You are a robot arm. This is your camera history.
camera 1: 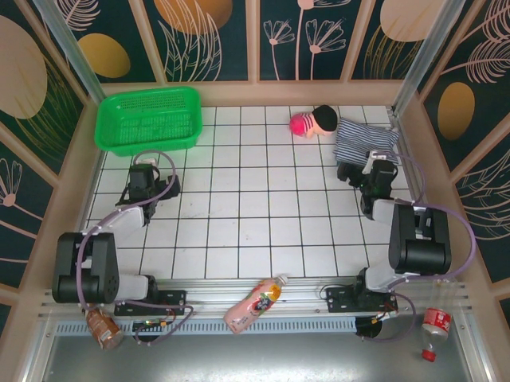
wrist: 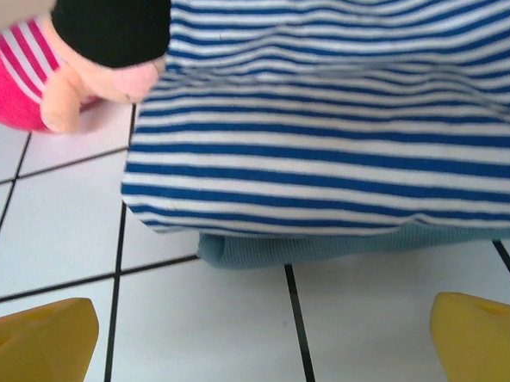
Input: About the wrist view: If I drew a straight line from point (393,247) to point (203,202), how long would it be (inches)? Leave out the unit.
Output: 3.6
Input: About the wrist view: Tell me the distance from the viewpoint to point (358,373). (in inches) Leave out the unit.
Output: 5.7
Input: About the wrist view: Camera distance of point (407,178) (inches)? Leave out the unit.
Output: 5.1
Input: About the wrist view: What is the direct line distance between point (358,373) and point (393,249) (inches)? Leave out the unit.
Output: 2.3
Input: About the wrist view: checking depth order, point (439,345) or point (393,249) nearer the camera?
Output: point (439,345)
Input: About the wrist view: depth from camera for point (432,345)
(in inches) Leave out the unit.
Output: 5.6
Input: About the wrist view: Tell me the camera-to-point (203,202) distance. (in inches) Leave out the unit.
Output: 5.5
